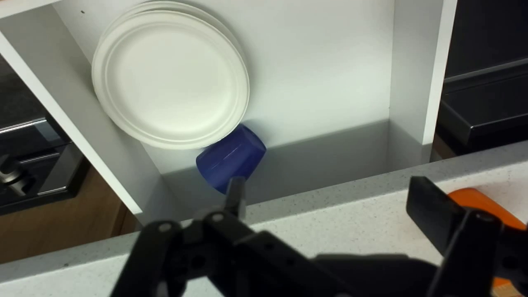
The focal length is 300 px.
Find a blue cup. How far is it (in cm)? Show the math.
Location: (231, 158)
Edge pixels: (205, 178), (260, 139)
Apparent size = sqrt((260 - 205)^2 + (178 - 139)^2) = 67 px
Real size: about 9.6 cm
Depth = focal length * real size / apparent size = 300 * 9.6 / 67 = 43.0 cm
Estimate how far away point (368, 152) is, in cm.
49.1
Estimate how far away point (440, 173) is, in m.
0.334
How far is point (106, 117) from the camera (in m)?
0.366
